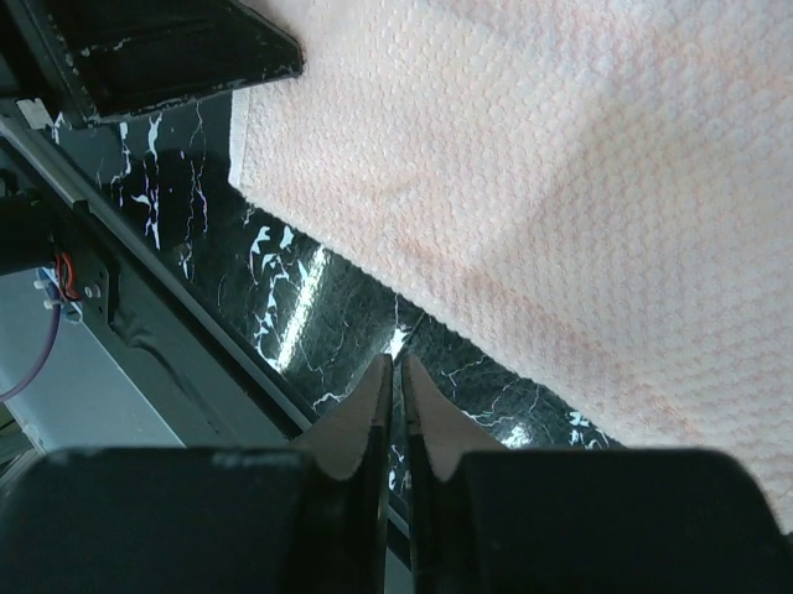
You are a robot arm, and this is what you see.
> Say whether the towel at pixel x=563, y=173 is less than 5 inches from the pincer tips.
yes
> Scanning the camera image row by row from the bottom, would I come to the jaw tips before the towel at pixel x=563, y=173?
yes
